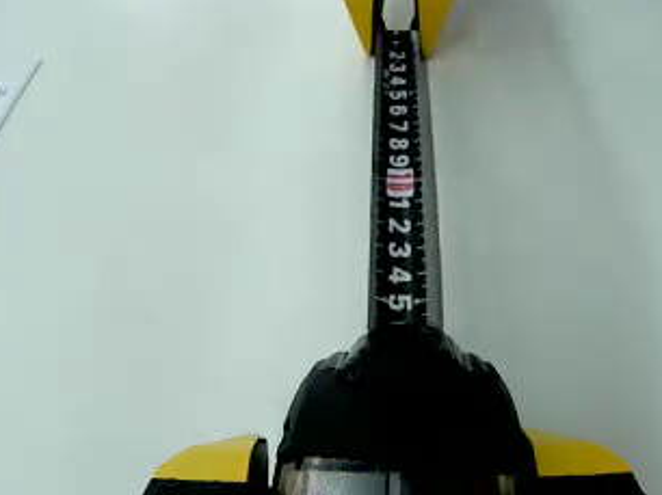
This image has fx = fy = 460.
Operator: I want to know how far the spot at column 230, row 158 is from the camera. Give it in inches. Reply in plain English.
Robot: From where the picture was taken, the spot at column 230, row 158 is about 8 in away.
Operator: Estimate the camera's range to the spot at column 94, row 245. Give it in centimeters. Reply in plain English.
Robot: The range from the camera to the spot at column 94, row 245 is 20 cm.
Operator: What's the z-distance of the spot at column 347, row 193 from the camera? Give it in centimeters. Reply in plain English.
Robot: The spot at column 347, row 193 sits 19 cm from the camera.
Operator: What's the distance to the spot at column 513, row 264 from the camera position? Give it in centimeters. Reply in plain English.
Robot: The spot at column 513, row 264 lies at roughly 16 cm from the camera.
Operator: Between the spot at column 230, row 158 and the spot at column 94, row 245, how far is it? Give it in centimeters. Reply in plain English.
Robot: The estimated distance from the spot at column 230, row 158 to the spot at column 94, row 245 is 8 cm.
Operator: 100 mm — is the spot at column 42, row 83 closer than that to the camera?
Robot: No
